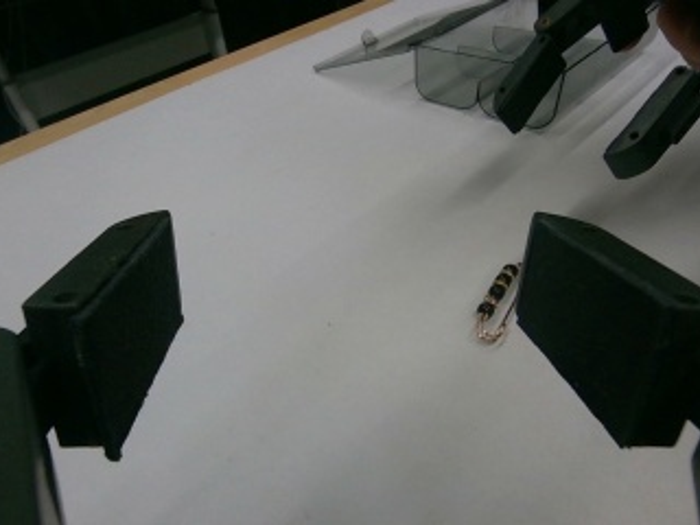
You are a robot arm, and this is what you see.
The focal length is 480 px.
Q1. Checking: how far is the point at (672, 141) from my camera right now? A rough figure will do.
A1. 197 millimetres

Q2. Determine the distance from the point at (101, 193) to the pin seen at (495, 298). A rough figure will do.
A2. 291 millimetres

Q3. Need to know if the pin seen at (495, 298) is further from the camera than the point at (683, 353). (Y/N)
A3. Y

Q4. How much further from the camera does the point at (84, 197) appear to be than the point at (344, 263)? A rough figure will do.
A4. 78 millimetres

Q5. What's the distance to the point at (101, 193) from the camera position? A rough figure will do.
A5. 348 millimetres

